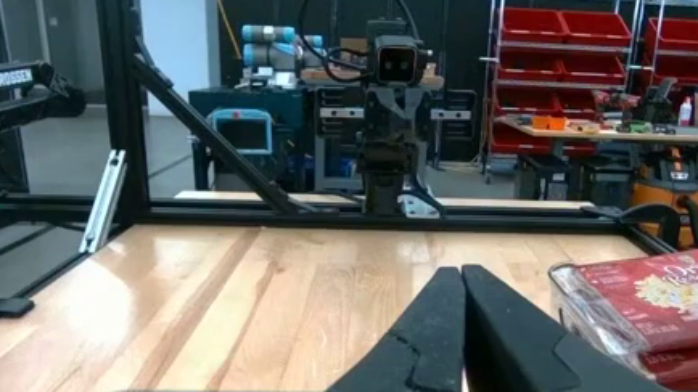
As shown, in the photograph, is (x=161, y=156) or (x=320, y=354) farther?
(x=161, y=156)

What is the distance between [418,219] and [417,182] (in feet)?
0.23

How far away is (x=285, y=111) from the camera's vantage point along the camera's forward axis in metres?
2.74

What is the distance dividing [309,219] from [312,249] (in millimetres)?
86

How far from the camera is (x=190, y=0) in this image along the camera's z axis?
501.5cm

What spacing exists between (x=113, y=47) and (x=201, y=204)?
244 millimetres

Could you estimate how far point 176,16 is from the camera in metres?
5.03

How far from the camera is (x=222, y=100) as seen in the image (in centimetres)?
276.3

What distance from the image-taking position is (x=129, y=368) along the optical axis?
431mm

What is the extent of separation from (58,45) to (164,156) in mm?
1242

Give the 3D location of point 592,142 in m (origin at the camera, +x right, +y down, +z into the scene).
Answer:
(1.503, -0.333, 3.052)

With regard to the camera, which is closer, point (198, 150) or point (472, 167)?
point (198, 150)

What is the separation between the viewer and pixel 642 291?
288mm

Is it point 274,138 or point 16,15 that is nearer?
point 274,138

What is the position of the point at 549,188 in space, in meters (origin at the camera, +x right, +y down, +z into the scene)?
(1.128, -0.041, 2.814)

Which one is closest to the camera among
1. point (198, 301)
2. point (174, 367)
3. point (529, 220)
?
point (174, 367)

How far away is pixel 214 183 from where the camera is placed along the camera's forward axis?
2920 mm

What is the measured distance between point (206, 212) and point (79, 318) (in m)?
0.28

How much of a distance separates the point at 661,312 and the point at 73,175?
3551 mm

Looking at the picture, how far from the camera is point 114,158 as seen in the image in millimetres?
734

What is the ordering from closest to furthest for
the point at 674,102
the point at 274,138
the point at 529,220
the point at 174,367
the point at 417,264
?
the point at 174,367 < the point at 417,264 < the point at 529,220 < the point at 274,138 < the point at 674,102

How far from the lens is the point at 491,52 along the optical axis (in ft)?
14.47

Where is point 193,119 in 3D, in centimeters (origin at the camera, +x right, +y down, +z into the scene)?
(-20.7, -10.3, 72.8)
